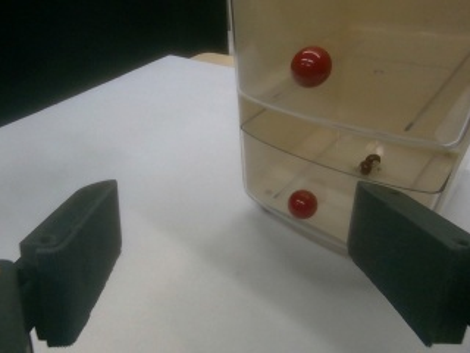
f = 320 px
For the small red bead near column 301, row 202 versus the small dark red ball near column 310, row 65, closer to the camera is the small dark red ball.
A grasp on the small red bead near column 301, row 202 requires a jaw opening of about 1.6 centimeters.
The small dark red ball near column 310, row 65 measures 1.6 centimeters across.
